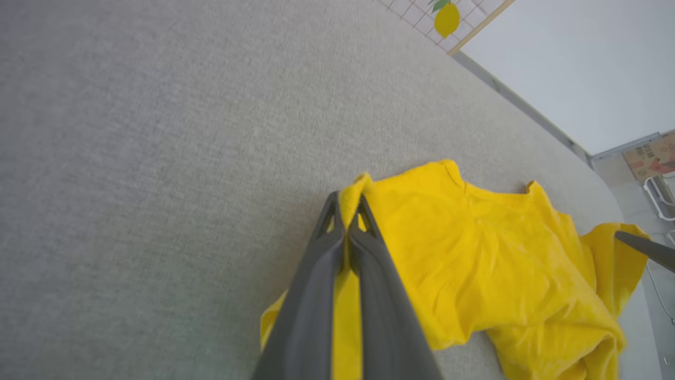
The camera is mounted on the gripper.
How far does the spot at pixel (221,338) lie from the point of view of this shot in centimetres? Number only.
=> 12.7
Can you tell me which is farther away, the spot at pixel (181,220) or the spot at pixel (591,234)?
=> spot at pixel (591,234)
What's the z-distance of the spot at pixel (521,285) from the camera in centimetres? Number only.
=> 17.5
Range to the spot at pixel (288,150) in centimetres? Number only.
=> 17.0
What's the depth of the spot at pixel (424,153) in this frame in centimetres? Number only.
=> 23.3
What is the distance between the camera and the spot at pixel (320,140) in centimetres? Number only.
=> 18.4
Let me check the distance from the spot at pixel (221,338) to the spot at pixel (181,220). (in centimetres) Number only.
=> 6.3
